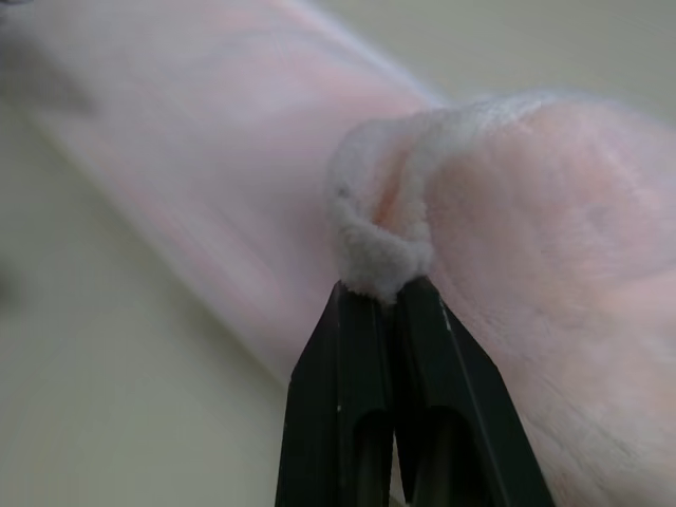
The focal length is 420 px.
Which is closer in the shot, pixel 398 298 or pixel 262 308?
pixel 398 298

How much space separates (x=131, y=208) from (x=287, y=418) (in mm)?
108

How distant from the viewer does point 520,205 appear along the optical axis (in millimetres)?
109

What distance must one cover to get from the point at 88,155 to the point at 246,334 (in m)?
0.088

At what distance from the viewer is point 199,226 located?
5.47 inches

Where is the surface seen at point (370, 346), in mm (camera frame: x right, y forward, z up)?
(6, 65, -15)

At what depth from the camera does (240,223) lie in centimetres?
14.0

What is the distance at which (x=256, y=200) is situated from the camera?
143mm

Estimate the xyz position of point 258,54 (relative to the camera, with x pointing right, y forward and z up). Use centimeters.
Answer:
(-3.0, 16.8, 8.1)

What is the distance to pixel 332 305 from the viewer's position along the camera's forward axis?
0.072 metres

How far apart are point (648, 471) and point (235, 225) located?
0.127m

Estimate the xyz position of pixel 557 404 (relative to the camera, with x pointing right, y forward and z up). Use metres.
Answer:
(0.051, 0.095, -0.035)

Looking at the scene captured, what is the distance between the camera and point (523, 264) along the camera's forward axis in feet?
0.349

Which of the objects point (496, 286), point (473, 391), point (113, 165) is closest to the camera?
point (473, 391)

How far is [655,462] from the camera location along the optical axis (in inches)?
3.60

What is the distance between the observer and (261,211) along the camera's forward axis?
14.1 centimetres

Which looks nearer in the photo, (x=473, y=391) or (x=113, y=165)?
(x=473, y=391)

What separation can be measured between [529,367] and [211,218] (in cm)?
10.5

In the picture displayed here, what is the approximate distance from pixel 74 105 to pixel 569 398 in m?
0.185

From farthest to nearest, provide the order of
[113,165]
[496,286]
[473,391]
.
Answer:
[113,165] > [496,286] > [473,391]

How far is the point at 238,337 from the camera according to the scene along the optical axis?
0.123 meters

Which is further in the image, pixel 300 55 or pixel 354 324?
pixel 300 55
